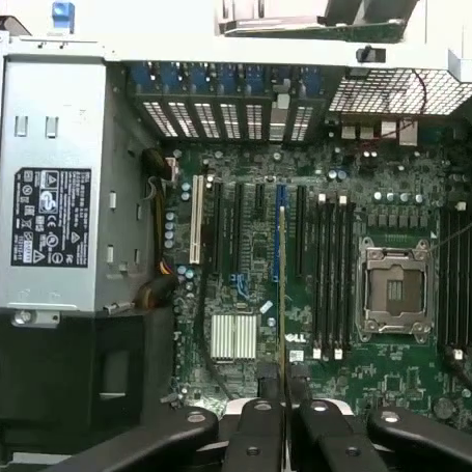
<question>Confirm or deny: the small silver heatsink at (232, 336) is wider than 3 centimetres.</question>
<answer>Yes</answer>
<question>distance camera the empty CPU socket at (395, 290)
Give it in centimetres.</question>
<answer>40.3 centimetres</answer>
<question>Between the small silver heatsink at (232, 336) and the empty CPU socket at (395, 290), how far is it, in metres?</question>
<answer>0.166 metres</answer>
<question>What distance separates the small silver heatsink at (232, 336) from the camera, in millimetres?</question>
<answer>397 millimetres</answer>
